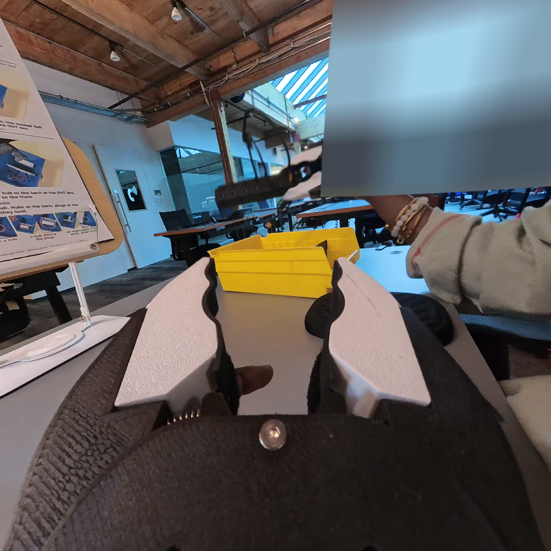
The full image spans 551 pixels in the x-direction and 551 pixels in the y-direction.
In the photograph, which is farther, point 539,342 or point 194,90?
point 194,90

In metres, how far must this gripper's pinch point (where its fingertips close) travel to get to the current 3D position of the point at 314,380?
0.157

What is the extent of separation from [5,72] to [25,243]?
297mm

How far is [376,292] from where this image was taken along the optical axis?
0.096 meters

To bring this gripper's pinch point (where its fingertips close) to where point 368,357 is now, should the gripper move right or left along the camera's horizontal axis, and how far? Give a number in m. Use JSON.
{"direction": "right", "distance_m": 0.029}

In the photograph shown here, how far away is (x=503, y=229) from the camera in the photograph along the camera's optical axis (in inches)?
11.23

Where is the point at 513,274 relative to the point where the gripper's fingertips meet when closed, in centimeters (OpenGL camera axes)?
(27.6, -0.9, -12.4)

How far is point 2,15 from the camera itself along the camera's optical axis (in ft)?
8.877

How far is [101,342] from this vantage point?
0.408m

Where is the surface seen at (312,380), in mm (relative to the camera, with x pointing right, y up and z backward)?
(39, -109, -239)

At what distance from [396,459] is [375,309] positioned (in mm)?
50

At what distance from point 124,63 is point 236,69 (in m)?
1.834

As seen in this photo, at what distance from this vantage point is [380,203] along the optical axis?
38.7 cm

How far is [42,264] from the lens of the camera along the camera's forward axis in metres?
0.373

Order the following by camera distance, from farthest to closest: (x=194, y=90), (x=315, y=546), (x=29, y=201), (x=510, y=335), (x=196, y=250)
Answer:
(x=194, y=90) → (x=196, y=250) → (x=29, y=201) → (x=510, y=335) → (x=315, y=546)

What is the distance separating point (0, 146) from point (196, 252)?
2.736 metres

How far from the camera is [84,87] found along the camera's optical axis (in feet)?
12.948

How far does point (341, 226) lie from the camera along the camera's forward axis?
74.00 inches

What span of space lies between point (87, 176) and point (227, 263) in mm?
318

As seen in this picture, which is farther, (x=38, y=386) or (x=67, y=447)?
(x=38, y=386)

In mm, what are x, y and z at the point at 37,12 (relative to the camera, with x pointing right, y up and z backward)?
(-2819, 3118, -2737)

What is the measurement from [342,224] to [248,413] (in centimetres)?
183.0

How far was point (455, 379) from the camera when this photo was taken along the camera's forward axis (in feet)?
0.210

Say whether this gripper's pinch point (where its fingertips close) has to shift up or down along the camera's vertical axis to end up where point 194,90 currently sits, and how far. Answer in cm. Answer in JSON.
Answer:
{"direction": "up", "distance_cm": 348.1}

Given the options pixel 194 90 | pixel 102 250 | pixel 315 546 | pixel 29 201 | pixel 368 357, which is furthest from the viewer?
pixel 194 90

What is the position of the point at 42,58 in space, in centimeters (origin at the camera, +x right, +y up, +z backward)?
(-314.5, 292.1, -311.4)

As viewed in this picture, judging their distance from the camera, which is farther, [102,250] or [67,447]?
[102,250]
